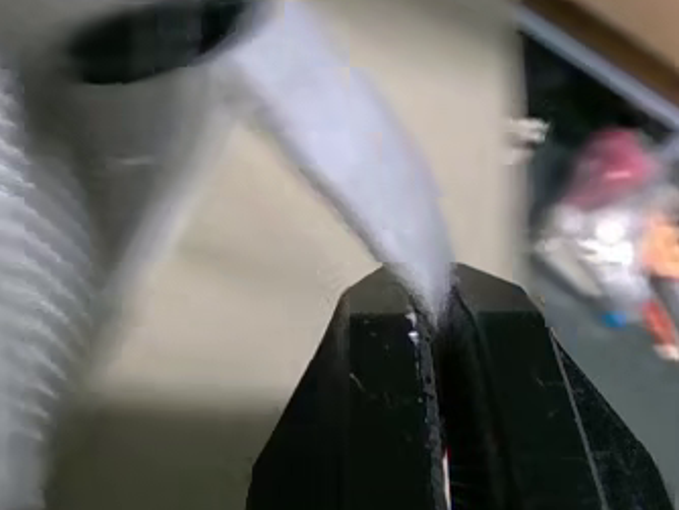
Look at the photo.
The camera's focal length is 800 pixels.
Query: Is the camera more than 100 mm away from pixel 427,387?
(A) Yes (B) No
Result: (B)
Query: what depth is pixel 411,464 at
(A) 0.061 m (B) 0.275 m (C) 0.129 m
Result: (A)
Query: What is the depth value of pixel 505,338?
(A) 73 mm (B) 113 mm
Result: (A)
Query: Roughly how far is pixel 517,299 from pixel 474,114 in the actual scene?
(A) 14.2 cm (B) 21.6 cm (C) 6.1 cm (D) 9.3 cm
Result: (A)
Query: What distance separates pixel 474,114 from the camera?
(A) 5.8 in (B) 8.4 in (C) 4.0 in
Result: (B)
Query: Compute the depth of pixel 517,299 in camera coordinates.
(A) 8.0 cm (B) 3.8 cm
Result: (A)
